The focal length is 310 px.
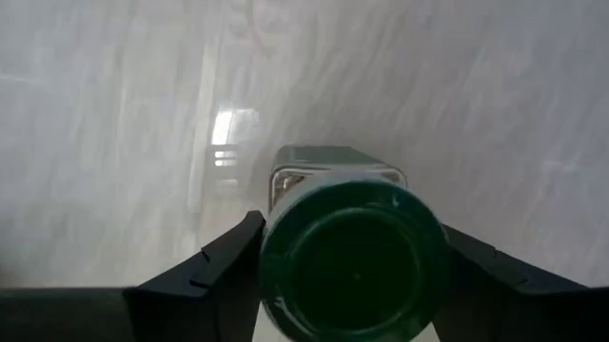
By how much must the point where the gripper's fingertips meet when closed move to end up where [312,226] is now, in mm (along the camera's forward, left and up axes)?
(-42, 9, 8)

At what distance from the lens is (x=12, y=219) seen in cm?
12.9

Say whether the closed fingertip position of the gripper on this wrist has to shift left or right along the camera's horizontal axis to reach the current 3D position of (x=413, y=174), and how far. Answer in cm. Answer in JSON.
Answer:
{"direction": "right", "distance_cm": 3.9}

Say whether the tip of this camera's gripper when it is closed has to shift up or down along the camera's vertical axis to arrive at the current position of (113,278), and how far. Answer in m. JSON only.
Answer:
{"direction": "down", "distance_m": 0.029}

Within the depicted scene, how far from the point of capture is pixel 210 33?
0.120 metres

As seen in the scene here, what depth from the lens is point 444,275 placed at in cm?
7.1

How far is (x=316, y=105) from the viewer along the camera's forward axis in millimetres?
130

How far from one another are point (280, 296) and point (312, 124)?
80 mm

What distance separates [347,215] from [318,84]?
0.077 meters

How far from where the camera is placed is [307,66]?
12.6 centimetres

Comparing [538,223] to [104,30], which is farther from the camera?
[538,223]

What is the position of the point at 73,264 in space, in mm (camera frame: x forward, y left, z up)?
(136, 104, -40)

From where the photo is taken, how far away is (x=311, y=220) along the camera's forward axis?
0.221 ft

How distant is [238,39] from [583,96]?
15.7 cm

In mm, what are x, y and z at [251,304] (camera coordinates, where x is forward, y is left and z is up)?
(83, 15, -35)

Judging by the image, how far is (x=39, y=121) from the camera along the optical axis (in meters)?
0.122

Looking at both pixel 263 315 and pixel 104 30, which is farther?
pixel 263 315

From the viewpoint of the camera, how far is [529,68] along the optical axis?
135 mm

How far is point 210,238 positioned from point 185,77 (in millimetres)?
70

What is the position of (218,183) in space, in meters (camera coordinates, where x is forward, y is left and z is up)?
(0.134, 0.039, -0.004)

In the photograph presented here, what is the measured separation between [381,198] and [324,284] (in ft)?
0.076

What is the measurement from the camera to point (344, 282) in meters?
0.070

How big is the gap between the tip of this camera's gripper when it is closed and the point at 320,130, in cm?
4.5

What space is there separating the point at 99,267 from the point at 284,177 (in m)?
0.103
